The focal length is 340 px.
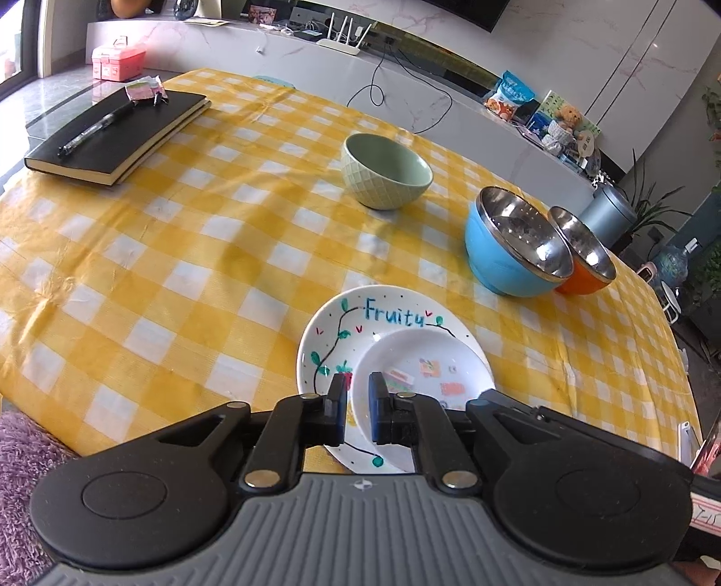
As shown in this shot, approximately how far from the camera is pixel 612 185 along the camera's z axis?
4.723 ft

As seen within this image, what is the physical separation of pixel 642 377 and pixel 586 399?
19.7 centimetres

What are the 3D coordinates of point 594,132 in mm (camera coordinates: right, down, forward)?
(1304, -946, 1373)

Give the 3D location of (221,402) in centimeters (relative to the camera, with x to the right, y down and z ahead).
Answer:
(-8.3, 6.0, 18.2)

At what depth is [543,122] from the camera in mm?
1429

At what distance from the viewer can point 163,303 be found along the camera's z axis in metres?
0.20

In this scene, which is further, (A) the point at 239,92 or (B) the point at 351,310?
(A) the point at 239,92

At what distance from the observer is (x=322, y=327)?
21.5 centimetres

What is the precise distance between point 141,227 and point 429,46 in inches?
67.68

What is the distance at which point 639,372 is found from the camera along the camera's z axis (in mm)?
375

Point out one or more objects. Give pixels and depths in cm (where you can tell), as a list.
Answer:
- green bowl (386,171)
- black notebook (117,131): 25.5 cm
- purple rug (23,451)
- blue steel-lined bowl (514,246)

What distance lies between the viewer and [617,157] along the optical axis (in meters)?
1.44

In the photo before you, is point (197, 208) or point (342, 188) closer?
point (197, 208)

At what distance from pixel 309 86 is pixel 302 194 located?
1362 millimetres

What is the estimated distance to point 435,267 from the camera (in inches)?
12.84

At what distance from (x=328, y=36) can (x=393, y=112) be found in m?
0.54

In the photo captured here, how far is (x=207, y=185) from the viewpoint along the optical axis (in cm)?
28.4

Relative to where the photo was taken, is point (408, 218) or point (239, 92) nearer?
point (408, 218)
